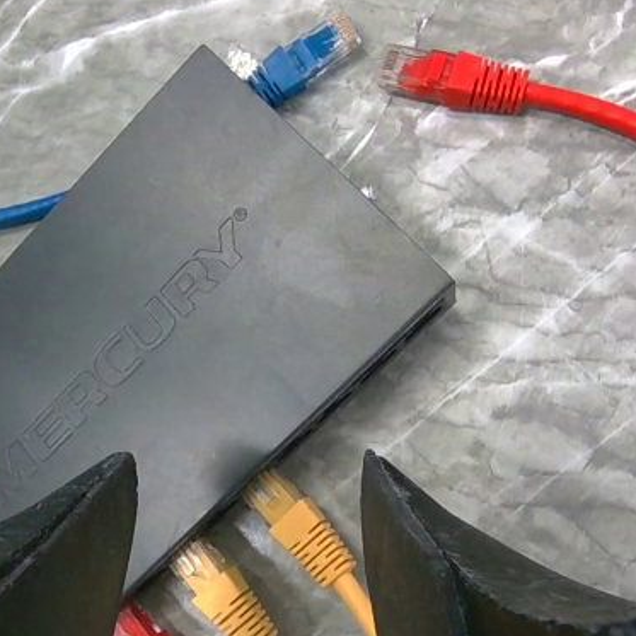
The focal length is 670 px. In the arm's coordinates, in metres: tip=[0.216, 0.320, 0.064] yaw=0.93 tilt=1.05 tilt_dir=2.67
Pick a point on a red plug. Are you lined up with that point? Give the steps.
Red plug: pixel (469, 82)
Where the gripper would land if it went straight down: (293, 477)
Gap right in the image ≈ 0.052 m
Gap up in the image ≈ 0.112 m
Image right, in the arm's axes = (cos(yaw), sin(yaw)) = (cos(0.93), sin(0.93)) = (0.598, 0.802)
Image up, in the arm's axes = (-sin(yaw), cos(yaw)) = (-0.802, 0.598)
Move = gap right * image right + gap up * image up = 0.052 * (0.598, 0.802) + 0.112 * (-0.802, 0.598) = (-0.059, 0.109) m
New position = tip + move = (0.216, 0.320) + (-0.059, 0.109) = (0.157, 0.429) m
Length of the move = sqrt((-0.059)^2 + 0.109^2) = 0.124 m
Lined up (within 0.02 m)? 0.124 >= 0.02, so no
